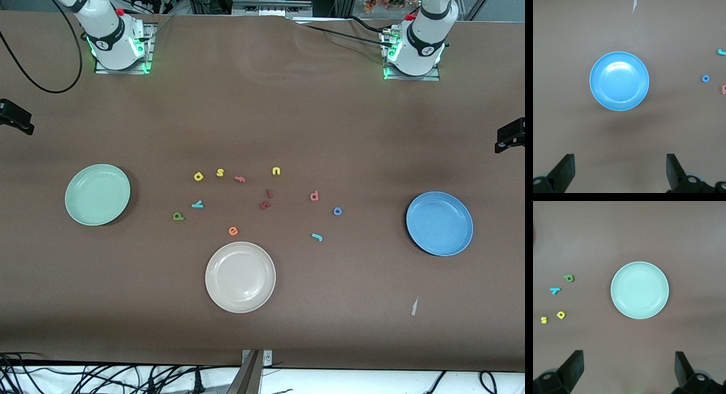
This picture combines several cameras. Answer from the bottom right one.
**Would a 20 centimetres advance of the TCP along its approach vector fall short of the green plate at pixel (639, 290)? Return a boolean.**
true

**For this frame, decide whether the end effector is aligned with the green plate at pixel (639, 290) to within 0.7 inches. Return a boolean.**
false

